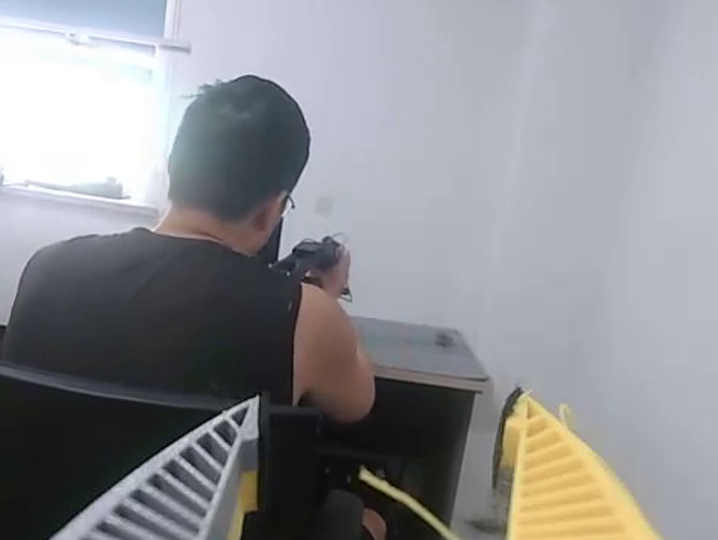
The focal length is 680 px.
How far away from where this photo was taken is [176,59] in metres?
1.871

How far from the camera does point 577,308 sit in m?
1.701

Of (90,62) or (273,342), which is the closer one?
(273,342)

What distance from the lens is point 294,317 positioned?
0.844 metres

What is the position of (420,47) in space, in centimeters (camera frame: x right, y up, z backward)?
(16.3, 59.3, -184.1)

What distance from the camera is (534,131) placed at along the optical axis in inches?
68.74

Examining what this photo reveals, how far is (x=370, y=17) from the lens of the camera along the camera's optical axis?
6.036 feet

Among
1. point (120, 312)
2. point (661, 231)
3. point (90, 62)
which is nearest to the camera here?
point (120, 312)

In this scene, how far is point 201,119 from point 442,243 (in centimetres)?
113.5

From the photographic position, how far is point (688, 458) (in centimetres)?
123.0

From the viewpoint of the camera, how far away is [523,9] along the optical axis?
5.972ft

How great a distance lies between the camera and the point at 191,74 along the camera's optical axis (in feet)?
6.163

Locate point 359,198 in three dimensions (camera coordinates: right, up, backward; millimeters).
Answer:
(0, 197, -1891)

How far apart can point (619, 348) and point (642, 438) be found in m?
0.215

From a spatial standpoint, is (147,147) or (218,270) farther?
(147,147)

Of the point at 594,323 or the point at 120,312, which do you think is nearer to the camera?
the point at 120,312

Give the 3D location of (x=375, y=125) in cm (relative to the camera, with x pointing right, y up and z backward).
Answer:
(4.5, 39.4, -186.8)

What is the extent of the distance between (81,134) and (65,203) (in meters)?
0.210

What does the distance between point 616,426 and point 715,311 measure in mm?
388

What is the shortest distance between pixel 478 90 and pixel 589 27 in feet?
0.997

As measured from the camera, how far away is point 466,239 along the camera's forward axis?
1.891m

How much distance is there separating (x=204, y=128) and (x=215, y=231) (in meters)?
0.132

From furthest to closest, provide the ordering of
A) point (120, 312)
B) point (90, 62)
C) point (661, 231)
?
point (90, 62)
point (661, 231)
point (120, 312)
